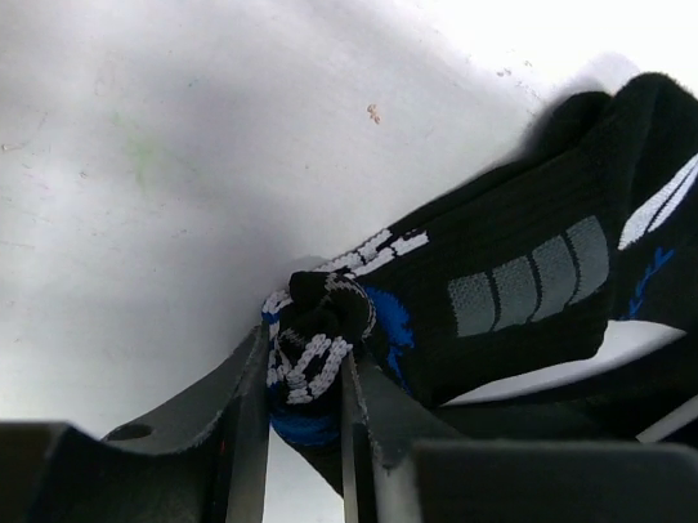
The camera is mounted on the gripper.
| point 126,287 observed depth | 5.0 in. |
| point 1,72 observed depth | 3.9 in. |
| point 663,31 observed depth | 7.6 in. |
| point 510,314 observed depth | 6.9 in. |
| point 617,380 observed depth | 7.9 in. |
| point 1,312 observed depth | 4.5 in. |
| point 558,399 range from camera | 7.8 in. |
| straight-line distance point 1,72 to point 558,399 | 8.0 in. |
